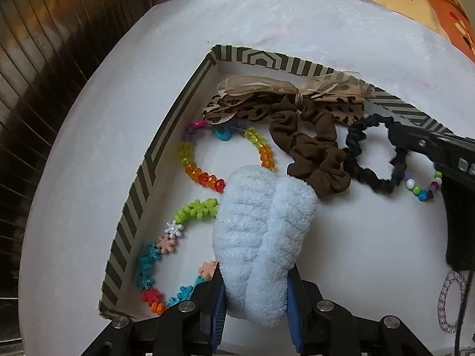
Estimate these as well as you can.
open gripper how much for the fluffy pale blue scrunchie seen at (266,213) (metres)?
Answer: 0.042
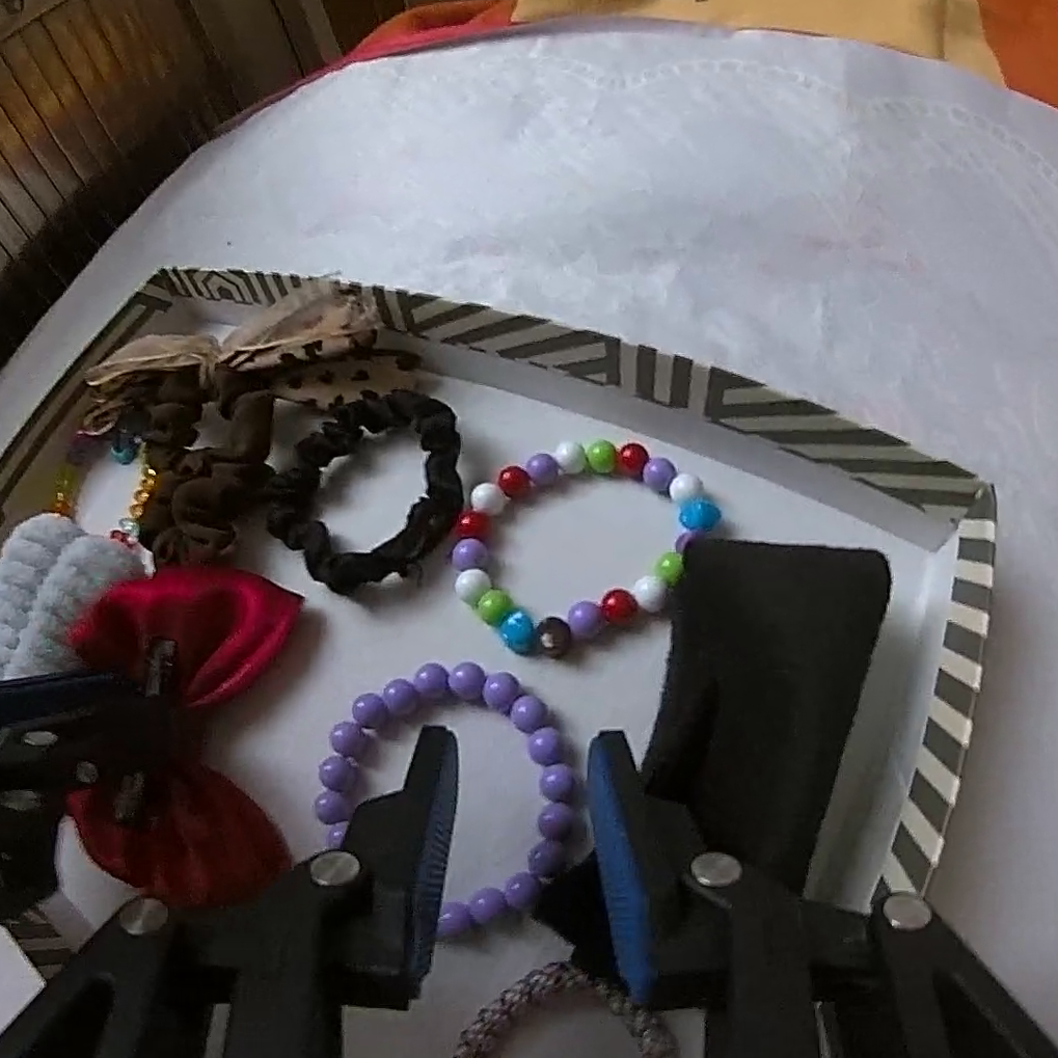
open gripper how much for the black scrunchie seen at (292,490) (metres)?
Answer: 0.061
